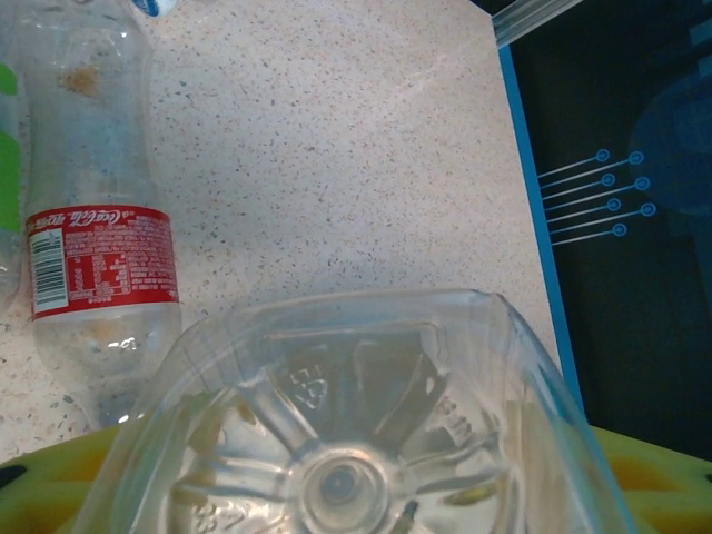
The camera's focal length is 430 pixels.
Relative to the camera, the spot at pixel 441,159 sits at a depth of forty-nine centimetres.
Weighing the spot at pixel 573,474 against the spot at pixel 546,253 for camera distance, the nearer is the spot at pixel 573,474.
The depth offset of the spot at pixel 610,86 relative to the spot at pixel 269,127 is twenty-seven centimetres.
The spot at pixel 109,169 has a depth from the camera of twenty-one centimetres.
Looking through the camera, the spot at pixel 53,391 is about twenty-one centimetres away.
As the crow flies, the spot at pixel 610,86 to the spot at pixel 269,127 is fifty-three centimetres.
